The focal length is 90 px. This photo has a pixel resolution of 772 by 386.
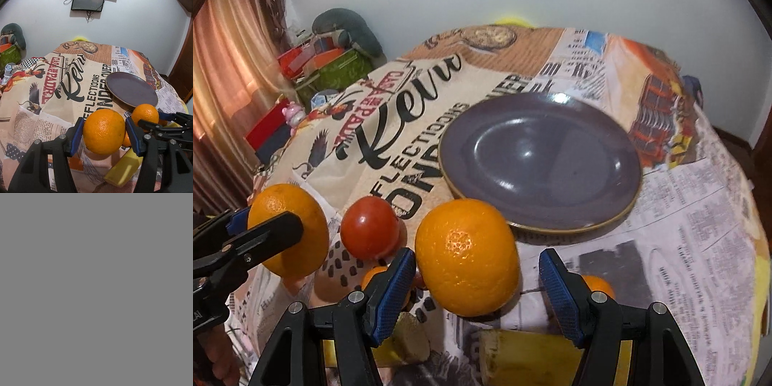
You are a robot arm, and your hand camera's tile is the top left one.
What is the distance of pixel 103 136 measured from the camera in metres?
0.088

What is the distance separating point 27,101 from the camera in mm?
195

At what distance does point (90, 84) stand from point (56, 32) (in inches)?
47.15

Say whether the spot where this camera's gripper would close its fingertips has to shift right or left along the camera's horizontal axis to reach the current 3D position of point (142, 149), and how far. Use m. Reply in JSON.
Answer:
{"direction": "right", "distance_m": 0.024}

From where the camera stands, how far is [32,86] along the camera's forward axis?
0.217 metres

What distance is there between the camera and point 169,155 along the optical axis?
42 mm

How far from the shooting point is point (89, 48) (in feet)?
1.583

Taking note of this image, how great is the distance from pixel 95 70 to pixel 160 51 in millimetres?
1766

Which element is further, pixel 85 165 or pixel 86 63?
pixel 86 63

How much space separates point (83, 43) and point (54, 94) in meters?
0.442

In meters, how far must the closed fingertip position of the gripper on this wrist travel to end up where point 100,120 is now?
0.034

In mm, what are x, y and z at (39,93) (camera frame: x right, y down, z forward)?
(-159, -7, 221)

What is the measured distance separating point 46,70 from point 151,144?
33.8 cm

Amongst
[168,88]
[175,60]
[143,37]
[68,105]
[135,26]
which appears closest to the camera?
[68,105]

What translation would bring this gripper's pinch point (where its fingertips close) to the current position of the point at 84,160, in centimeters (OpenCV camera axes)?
(-3.7, 7.9, 0.2)

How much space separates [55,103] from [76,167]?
146 millimetres

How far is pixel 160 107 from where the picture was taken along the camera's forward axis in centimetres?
26.3

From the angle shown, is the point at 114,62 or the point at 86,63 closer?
the point at 86,63

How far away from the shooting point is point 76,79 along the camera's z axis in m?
0.297

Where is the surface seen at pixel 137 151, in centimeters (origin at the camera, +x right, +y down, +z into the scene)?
(3.3, 4.5, 6.0)

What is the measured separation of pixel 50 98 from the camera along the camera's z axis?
0.647 ft

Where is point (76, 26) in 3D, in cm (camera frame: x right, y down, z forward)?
(-30.3, -93.5, 94.1)

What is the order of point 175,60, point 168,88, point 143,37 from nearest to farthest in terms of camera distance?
point 168,88 → point 143,37 → point 175,60

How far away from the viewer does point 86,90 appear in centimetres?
26.6

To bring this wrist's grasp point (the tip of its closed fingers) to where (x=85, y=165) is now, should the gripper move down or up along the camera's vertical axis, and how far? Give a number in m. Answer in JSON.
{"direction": "down", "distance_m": 0.085}

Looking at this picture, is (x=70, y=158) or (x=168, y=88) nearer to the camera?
(x=70, y=158)

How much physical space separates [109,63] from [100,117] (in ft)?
1.302
